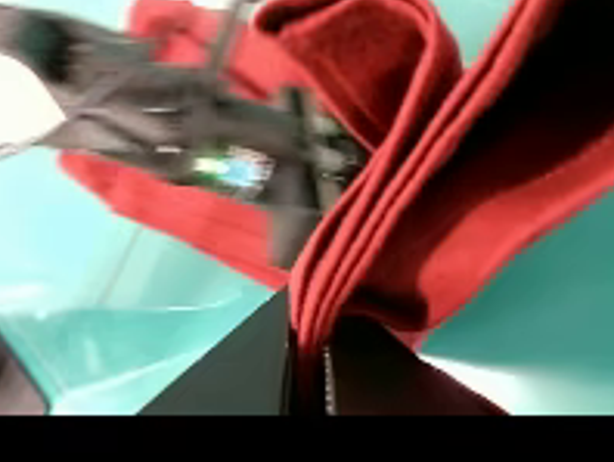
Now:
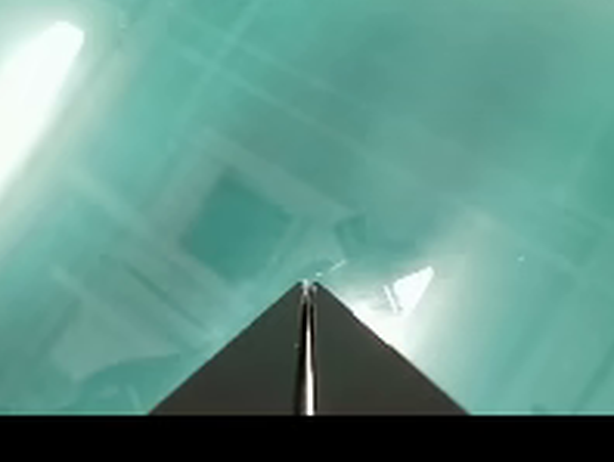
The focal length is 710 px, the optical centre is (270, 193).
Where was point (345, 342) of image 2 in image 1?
on the gripper
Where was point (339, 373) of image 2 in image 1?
on the gripper
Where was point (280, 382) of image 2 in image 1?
on the gripper
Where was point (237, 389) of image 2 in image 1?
on the gripper
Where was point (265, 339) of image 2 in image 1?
on the gripper
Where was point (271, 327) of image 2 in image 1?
on the gripper
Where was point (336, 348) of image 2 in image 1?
on the gripper
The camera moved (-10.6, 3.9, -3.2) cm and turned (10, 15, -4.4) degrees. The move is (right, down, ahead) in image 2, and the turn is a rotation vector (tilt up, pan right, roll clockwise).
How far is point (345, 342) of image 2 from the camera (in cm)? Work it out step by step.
Same point in image 1: it moves with the camera, so can't triangulate
Depth by eye: about 13.1 cm
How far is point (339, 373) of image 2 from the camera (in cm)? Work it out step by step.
Same point in image 1: it moves with the camera, so can't triangulate
Depth by eye: about 12.4 cm
